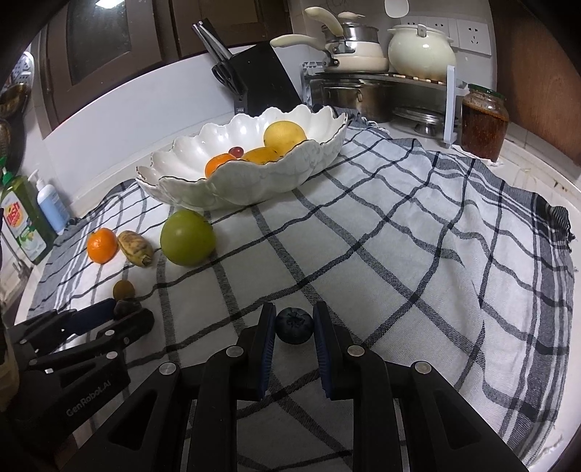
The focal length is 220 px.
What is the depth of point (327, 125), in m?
0.29
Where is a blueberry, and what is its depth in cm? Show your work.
Position in the image: (293, 325)
Edges: (294, 307), (294, 345)
Span in pixels = 345 - 307 = 38 px
Real span ≈ 1.9 cm
Distance = focal length · real span / span in pixels = 220 · 1.9 / 38 = 11.0 cm
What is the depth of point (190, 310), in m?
0.15
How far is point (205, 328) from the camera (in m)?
0.14
